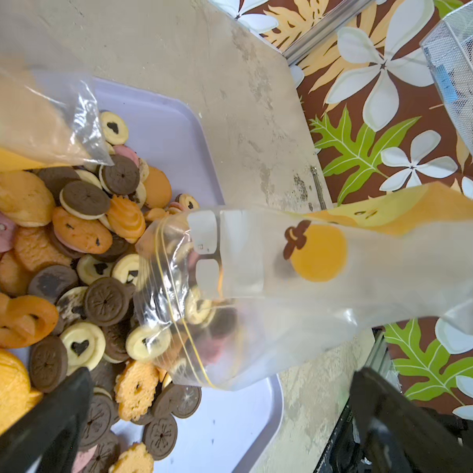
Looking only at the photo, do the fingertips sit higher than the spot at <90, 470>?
yes
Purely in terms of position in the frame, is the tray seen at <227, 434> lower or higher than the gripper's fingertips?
lower
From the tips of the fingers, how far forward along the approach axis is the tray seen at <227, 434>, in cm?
8.9 cm
